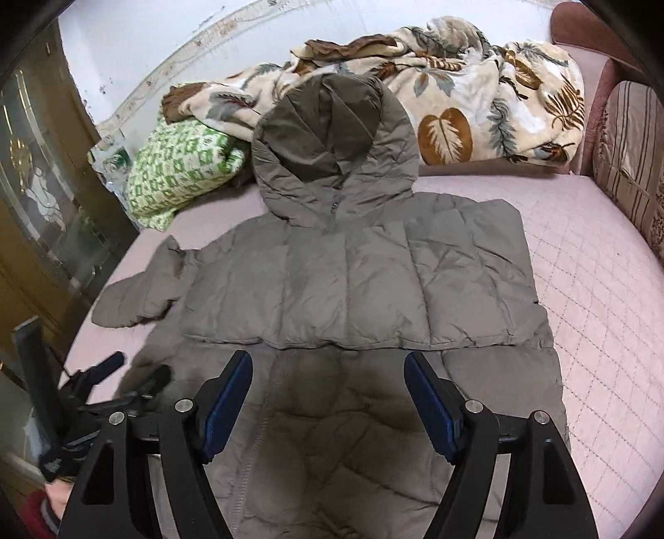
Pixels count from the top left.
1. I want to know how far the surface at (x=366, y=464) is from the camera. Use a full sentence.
From where the picture was taken, the surface at (x=366, y=464) is about 6.0 inches away.
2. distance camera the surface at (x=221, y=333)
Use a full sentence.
In camera coordinates, the surface at (x=221, y=333) has a depth of 10.3 inches.
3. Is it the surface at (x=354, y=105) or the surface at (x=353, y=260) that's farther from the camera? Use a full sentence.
For the surface at (x=354, y=105) versus the surface at (x=353, y=260), the deeper object is the surface at (x=354, y=105).
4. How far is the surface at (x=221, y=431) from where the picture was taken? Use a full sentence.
Judging by eye, the surface at (x=221, y=431) is 2.7 inches from the camera.
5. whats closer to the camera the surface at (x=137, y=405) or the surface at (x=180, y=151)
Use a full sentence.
Out of the surface at (x=137, y=405) and the surface at (x=180, y=151), closest to the camera is the surface at (x=137, y=405).
